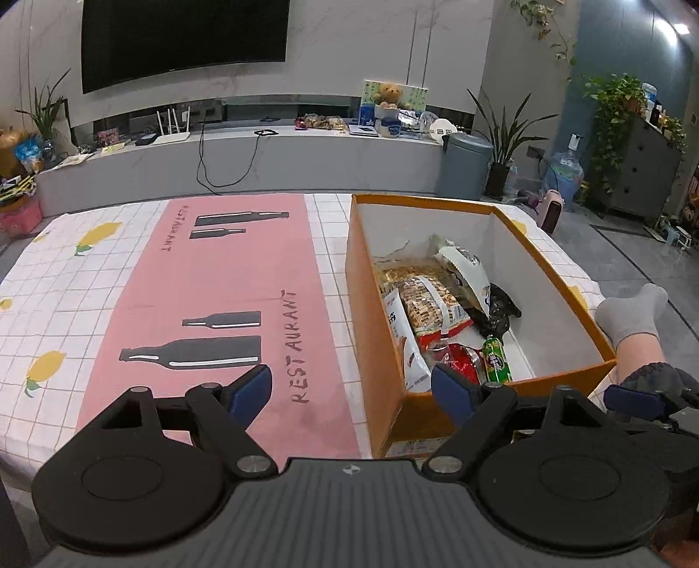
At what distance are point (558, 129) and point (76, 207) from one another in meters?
3.156

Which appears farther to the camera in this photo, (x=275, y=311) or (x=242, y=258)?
(x=242, y=258)

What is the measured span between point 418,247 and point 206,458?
42.7 cm

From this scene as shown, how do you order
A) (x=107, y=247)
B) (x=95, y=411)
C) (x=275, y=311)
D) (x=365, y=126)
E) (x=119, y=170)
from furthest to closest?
1. (x=365, y=126)
2. (x=119, y=170)
3. (x=107, y=247)
4. (x=275, y=311)
5. (x=95, y=411)

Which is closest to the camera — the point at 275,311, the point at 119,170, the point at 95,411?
the point at 95,411

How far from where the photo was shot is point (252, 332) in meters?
0.357

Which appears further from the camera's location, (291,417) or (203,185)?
(203,185)

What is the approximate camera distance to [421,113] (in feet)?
5.341

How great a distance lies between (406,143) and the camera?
152.9 cm

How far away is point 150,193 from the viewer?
142.5 centimetres

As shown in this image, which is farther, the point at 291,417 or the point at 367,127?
the point at 367,127

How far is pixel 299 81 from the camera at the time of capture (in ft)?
4.762

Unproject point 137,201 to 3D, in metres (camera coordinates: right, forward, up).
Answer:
(-1.145, 1.430, 0.488)

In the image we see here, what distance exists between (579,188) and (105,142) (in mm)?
3316

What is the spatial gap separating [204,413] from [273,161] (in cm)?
160.2

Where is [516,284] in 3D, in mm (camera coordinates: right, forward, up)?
(213, 383, 11)

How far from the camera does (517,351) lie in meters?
0.367

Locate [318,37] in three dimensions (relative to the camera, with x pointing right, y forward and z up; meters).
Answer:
(-0.166, 1.297, 1.312)

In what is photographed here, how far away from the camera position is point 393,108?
1522 millimetres

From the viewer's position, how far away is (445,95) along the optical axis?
161.4cm

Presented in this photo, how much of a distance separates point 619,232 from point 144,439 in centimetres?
287.3

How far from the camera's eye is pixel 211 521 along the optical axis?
4.5 centimetres

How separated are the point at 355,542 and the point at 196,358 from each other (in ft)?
1.061
